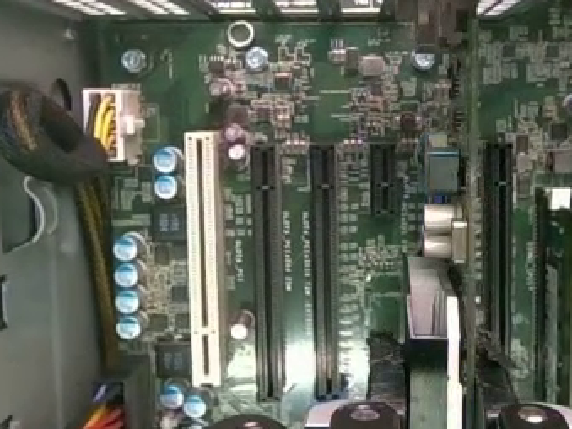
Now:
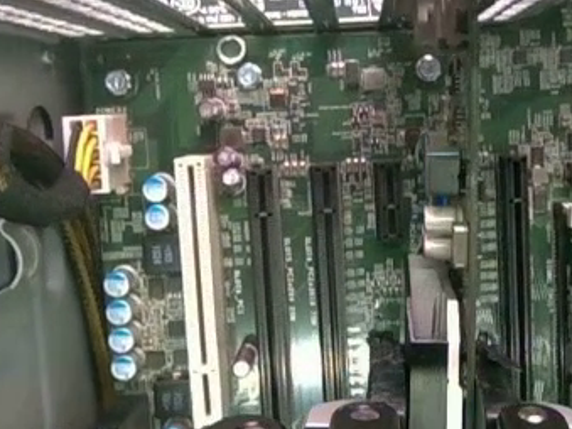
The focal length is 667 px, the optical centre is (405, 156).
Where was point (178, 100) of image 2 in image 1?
[189, 79]
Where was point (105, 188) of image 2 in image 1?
[120, 157]
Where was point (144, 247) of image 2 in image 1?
[152, 215]
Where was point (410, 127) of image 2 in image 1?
[405, 112]
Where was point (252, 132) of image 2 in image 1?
[257, 111]
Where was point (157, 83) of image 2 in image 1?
[170, 63]
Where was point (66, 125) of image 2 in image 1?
[86, 97]
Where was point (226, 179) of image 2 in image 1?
[232, 154]
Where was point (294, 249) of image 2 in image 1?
[292, 222]
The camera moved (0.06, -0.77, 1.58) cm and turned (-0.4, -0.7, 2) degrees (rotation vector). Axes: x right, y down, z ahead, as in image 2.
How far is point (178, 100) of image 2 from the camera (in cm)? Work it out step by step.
Same point in image 1: (189, 79)
Lens distortion: small
With the camera's turn undone = (189, 79) rotated by (0.4, 0.7, -2) degrees = (195, 82)
Shift in y = 82 - 100 = -18 px
Pixels from centre = 82 - 156 = -74 px
Depth = (focal length * move down - pixels from centre * move ahead) / shift = (667 * (-0.77) - (-74) * 1.58) / (-18) = (-513.59 - (-116.92)) / (-18) = -396.67 / (-18) = 22.0 cm
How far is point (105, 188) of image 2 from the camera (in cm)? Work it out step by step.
Same point in image 1: (120, 157)
Lens distortion: small
With the camera's turn undone = (120, 157) rotated by (0.4, 0.7, -2) degrees = (130, 162)
Shift in y = 162 - 188 = -26 px
Pixels from centre = 162 - 156 = 6 px
Depth = (focal length * move down - pixels from centre * move ahead) / shift = (667 * (-0.77) - 6 * 1.58) / (-26) = (-513.59 - 9.48) / (-26) = -523.07 / (-26) = 20.1 cm
